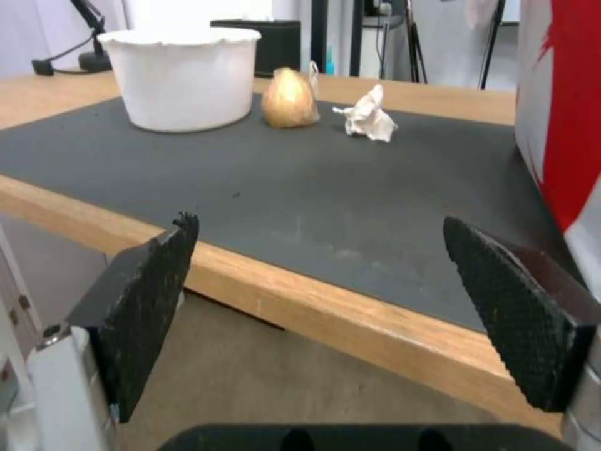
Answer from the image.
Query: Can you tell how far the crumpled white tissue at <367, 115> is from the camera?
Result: Maybe 408 mm.
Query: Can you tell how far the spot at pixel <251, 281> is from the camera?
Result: Maybe 218 mm.
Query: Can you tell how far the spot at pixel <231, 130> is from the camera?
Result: Maybe 447 mm.
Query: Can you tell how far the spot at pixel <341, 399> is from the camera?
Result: Maybe 1008 mm.
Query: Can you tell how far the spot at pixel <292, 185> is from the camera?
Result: Maybe 323 mm.
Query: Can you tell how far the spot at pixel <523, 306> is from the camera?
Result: Maybe 86 mm.
